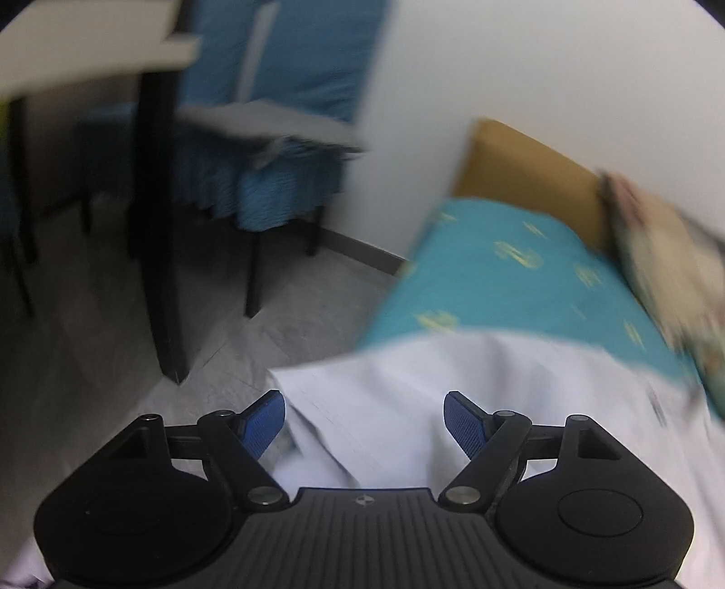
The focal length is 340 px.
Question: What's the front-to-back distance from the blue-covered chair located at <281, 150> to the ochre headboard located at <530, 181>, relative to the camera?
A) 556 mm B) 264 mm C) 126 mm D) 60 mm
Answer: C

Question: Based on this photo, what's the distance between the ochre headboard located at <530, 181> and the blue-covered chair located at <281, 150>?
A) 920 mm B) 543 mm
Answer: B

Question: Tell me the distance from the camera to the dark table leg located at <157, 227>.
A) 146 mm B) 644 mm C) 239 mm D) 392 mm
Answer: D

Question: Tell me the distance from the camera to the spot at <189, 296>.
A) 790 mm B) 467 mm
Answer: A

